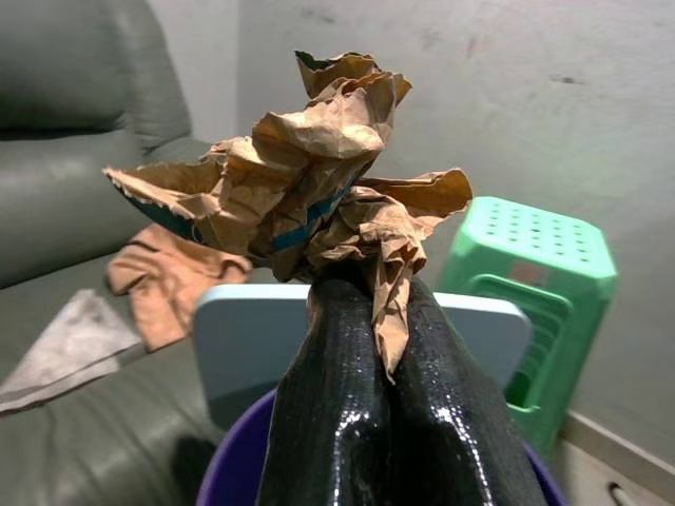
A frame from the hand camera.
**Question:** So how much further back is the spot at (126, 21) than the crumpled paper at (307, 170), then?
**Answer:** 32.2 inches

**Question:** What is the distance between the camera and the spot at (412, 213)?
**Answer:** 4.1 inches

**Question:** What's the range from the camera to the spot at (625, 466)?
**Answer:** 41.2 inches

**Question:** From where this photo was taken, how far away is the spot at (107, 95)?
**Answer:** 33.7 inches

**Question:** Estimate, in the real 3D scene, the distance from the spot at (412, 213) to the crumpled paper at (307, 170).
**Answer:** 1.2 inches

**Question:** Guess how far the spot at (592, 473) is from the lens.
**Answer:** 41.1 inches

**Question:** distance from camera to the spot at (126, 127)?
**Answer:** 35.6 inches

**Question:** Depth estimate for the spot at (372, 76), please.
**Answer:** 3.8 inches

